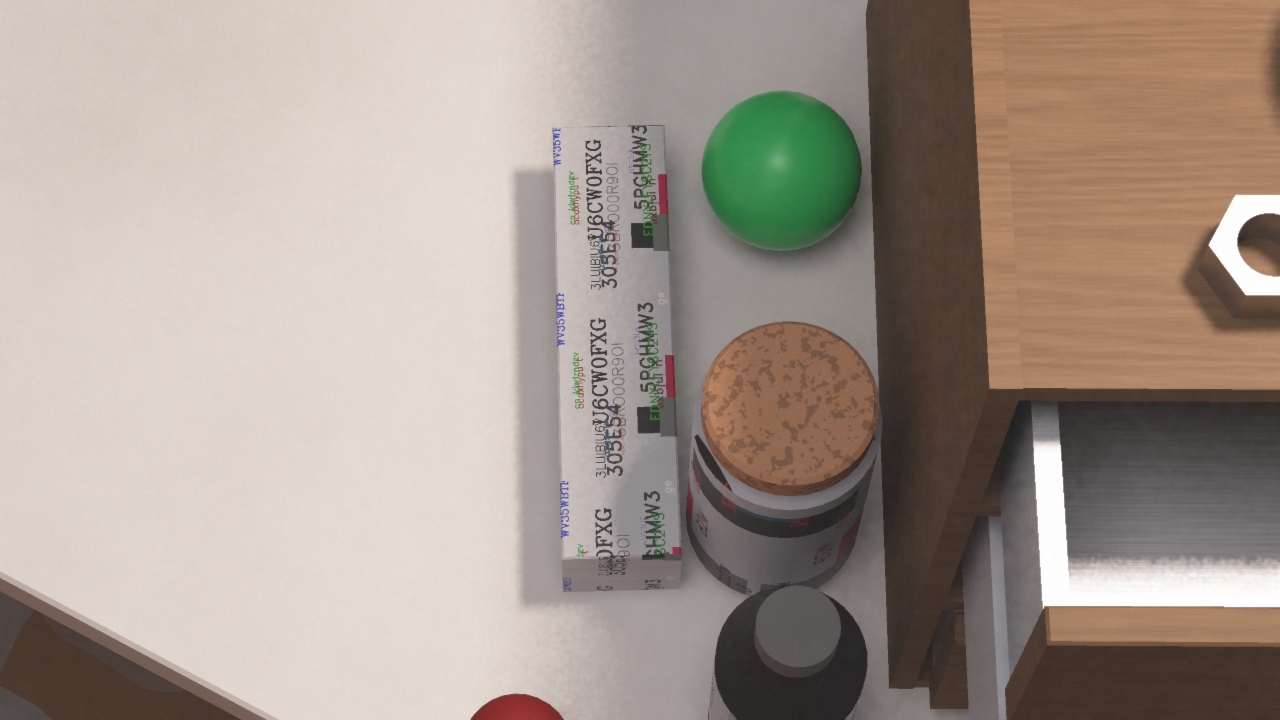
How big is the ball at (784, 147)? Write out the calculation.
Real size ≈ 6.6 cm
Edge pixels: (770, 249), (792, 91)
Size in pixels = √((792 − 770)² + (249 − 91)²) = 160 px
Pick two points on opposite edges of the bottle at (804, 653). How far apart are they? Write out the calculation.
Real size ≈ 5.5 cm
Edge pixels: (715, 653), (866, 653)
Size in pixels = 866 − 715 = 151 px
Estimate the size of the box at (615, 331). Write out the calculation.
Real size ≈ 19.4 cm
Edge pixels: (611, 126), (622, 589)
Size in pixels = √((622 − 611)² + (589 − 126)²) = 463 px
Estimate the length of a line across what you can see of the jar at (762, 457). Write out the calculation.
Real size ≈ 6.8 cm
Edge pixels: (690, 452), (873, 465)
Size in pixels = √((873 − 690)² + (465 − 452)²) = 183 px
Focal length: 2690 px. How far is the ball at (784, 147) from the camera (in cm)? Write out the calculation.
Distance from the camera = focal length × real size ÷ size in pixels = 2690 × 6.6 ÷ 160 = 111.0 cm
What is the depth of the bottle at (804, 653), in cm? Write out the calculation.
Distance from the camera = focal length × real size ÷ size in pixels = 2690 × 5.5 ÷ 151 = 98.0 cm
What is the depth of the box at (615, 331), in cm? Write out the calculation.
Distance from the camera = focal length × real size ÷ size in pixels = 2690 × 19.4 ÷ 463 = 112.7 cm
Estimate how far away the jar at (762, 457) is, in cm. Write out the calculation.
Distance from the camera = focal length × real size ÷ size in pixels = 2690 × 6.8 ÷ 183 = 100.0 cm
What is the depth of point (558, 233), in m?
1.100
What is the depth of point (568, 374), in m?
1.076
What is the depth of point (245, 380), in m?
1.119
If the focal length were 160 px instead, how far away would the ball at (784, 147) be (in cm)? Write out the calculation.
Distance from the camera = focal length × real size ÷ size in pixels = 160 × 6.6 ÷ 160 = 6.6 cm
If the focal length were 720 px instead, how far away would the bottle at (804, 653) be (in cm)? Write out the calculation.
Distance from the camera = focal length × real size ÷ size in pixels = 720 × 5.5 ÷ 151 = 26.2 cm
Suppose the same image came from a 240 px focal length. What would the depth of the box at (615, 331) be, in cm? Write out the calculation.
Distance from the camera = focal length × real size ÷ size in pixels = 240 × 19.4 ÷ 463 = 10.1 cm
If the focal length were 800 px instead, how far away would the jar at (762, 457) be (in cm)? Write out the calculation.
Distance from the camera = focal length × real size ÷ size in pixels = 800 × 6.8 ÷ 183 = 29.7 cm
